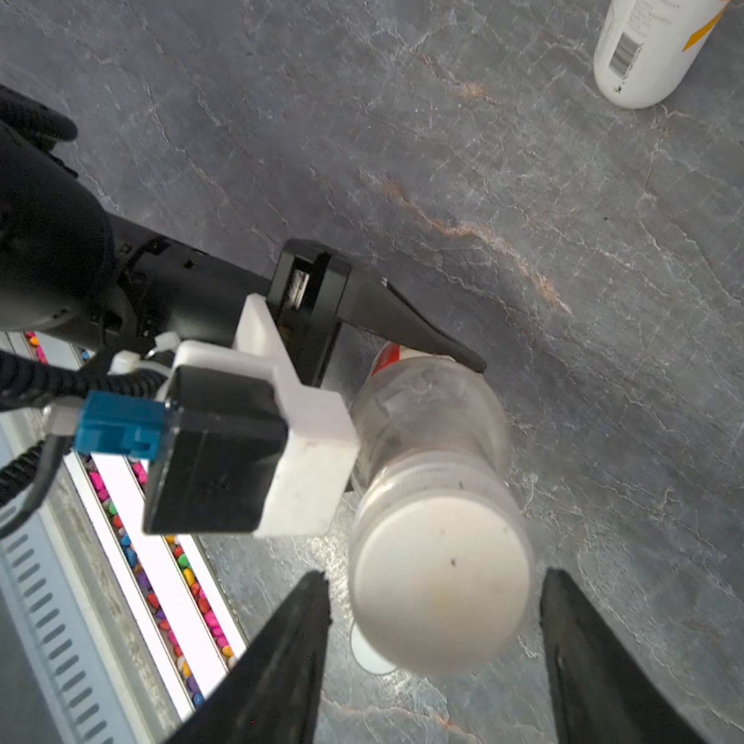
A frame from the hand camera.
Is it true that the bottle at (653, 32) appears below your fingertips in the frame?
no
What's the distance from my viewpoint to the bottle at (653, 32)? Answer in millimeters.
257
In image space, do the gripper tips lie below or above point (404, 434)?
below
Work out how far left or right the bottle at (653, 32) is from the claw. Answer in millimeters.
right by 134
